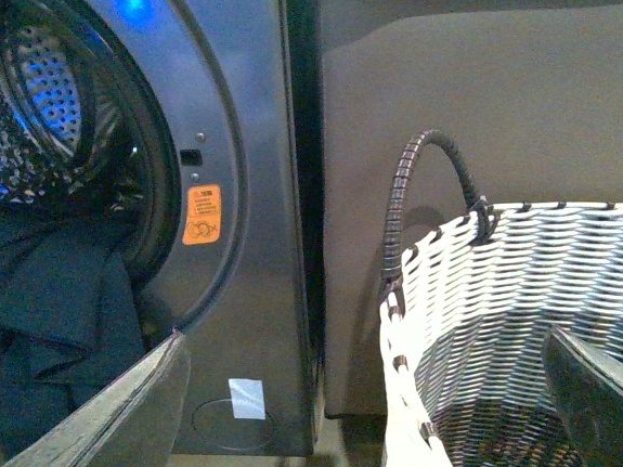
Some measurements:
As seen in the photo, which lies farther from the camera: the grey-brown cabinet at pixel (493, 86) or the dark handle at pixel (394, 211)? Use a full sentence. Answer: Looking at the grey-brown cabinet at pixel (493, 86) and the dark handle at pixel (394, 211), the one further back is the grey-brown cabinet.
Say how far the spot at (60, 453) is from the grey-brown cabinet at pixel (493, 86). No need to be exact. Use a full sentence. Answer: The distance of the spot at (60, 453) from the grey-brown cabinet at pixel (493, 86) is about 0.39 meters.
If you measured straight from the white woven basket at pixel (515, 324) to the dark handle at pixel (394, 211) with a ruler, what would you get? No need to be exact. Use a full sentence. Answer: A string stretched from the white woven basket at pixel (515, 324) to the dark handle at pixel (394, 211) would measure 0.27 meters.
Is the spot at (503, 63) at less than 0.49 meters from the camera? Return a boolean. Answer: true
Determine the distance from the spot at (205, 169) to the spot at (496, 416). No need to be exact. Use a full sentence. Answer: The segment joining the spot at (205, 169) and the spot at (496, 416) has a length of 0.46 meters.
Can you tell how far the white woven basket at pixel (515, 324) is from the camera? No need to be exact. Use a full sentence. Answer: Measured from the camera, the white woven basket at pixel (515, 324) is 0.46 meters away.
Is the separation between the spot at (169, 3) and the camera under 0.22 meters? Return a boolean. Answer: false
